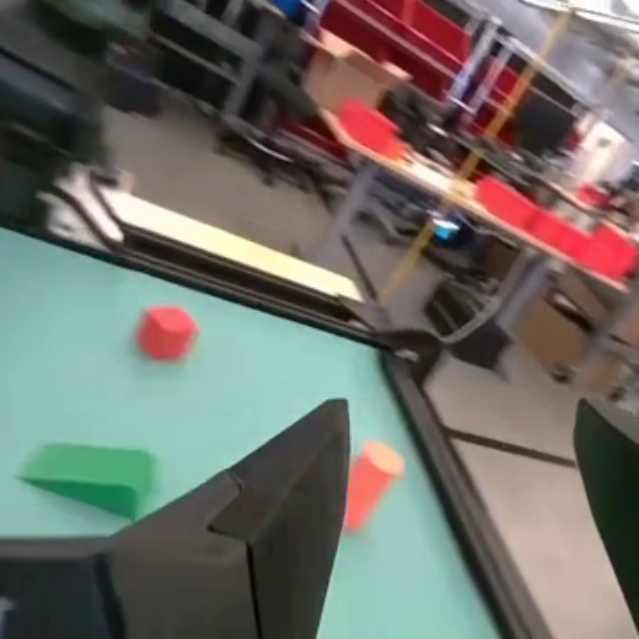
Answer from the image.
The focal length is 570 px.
(1) The small green block located at column 98, row 476 sits toward which compass direction, west or east, if this photo was taken with the camera level and looking north?
Solution: west
(2) If the camera rolled a half turn around its lens axis, which side of the image would the small red block located at column 165, row 334 be on, right or left?
Solution: right
